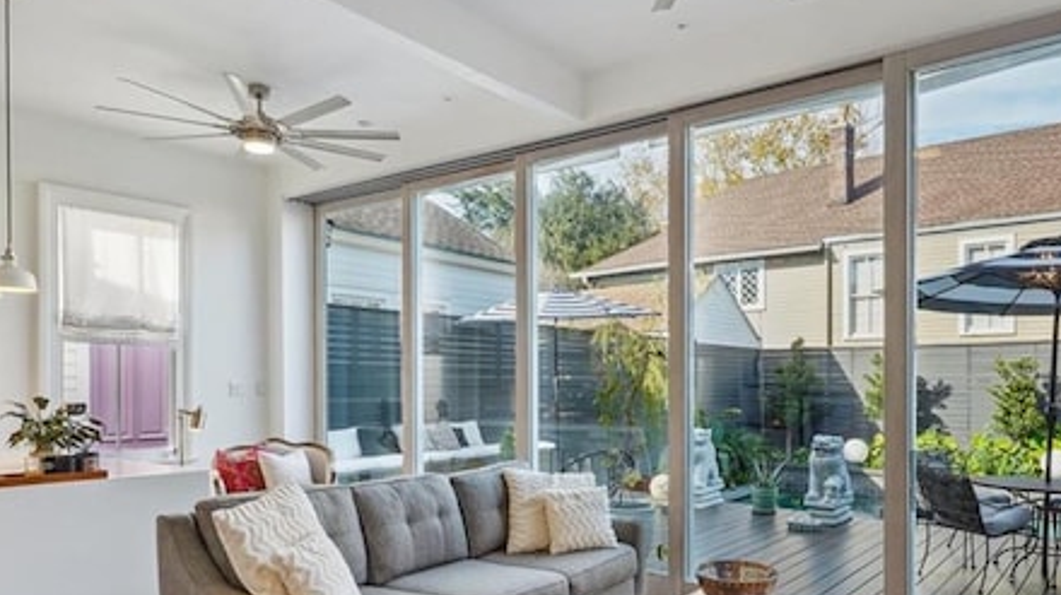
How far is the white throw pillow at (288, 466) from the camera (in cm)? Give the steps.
Edge pixels: (259, 469), (311, 469)
Actual span ≈ 31.0 cm
Apparent span = 311 − 259 = 52 px
Focal length ≈ 740 px
Depth = focal length × actual span / apparent span = 740 × 31.0 / 52 = 441.2 cm
